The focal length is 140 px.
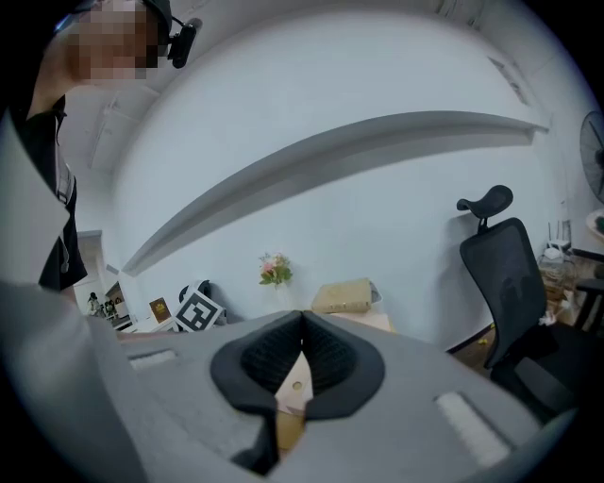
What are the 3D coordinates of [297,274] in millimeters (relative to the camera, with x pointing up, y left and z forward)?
(-187, 19, 755)

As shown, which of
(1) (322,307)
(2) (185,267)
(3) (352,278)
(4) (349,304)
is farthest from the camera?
(2) (185,267)

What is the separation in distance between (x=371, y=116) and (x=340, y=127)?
0.144 meters

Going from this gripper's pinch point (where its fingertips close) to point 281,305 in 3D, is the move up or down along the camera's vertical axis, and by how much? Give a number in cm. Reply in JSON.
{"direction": "down", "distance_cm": 28.0}

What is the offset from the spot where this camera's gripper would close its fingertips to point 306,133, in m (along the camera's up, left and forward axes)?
(0.497, -0.028, 0.402)

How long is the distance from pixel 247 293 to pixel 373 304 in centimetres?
72.2

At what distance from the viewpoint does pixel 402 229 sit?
2.010 feet

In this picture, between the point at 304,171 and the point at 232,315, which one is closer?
the point at 304,171

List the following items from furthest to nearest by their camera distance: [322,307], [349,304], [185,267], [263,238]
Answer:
[185,267] → [263,238] → [322,307] → [349,304]

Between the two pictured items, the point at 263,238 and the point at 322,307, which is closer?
the point at 322,307

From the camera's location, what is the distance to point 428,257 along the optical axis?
0.589 meters

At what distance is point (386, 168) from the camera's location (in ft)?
1.968

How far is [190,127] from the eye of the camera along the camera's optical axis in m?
0.668

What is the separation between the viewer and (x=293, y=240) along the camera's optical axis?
2.430ft

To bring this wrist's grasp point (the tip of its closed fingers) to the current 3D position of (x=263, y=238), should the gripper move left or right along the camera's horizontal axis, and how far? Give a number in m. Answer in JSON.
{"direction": "left", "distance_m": 0.202}

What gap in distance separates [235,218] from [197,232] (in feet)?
1.218

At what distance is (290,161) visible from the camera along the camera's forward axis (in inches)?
26.41

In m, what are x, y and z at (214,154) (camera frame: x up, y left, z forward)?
(0.463, 0.464, 0.626)

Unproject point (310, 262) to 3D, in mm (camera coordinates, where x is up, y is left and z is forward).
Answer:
(-116, -50, 732)

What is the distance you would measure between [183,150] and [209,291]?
0.990 m

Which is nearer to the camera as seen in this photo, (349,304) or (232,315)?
(349,304)

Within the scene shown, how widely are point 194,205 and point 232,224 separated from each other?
271 millimetres

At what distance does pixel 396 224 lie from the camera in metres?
0.617

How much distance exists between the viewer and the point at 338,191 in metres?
0.666

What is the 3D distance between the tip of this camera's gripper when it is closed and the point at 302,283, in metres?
0.672

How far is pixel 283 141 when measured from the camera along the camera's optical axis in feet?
1.753

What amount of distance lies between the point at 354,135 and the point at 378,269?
662mm
